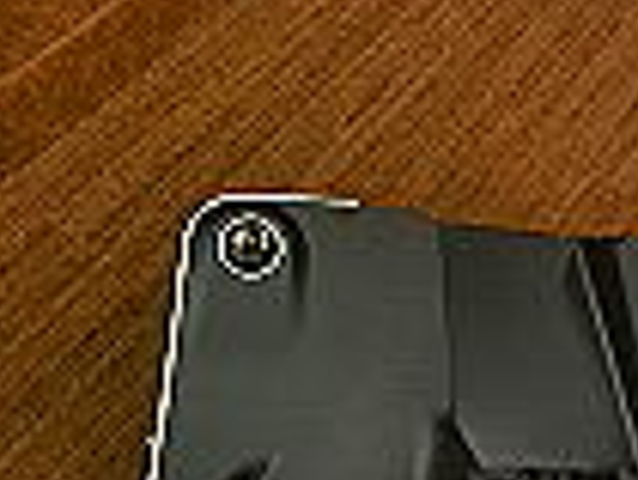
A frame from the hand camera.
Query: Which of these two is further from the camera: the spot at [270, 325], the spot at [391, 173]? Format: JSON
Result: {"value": "spot at [391, 173]"}
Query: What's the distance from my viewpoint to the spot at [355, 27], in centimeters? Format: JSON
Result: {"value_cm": 88.4}
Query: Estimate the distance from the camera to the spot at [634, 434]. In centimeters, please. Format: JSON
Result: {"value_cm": 46.6}
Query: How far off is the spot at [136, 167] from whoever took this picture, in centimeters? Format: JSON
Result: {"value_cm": 74.8}
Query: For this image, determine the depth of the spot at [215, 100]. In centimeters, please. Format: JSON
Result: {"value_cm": 79.8}
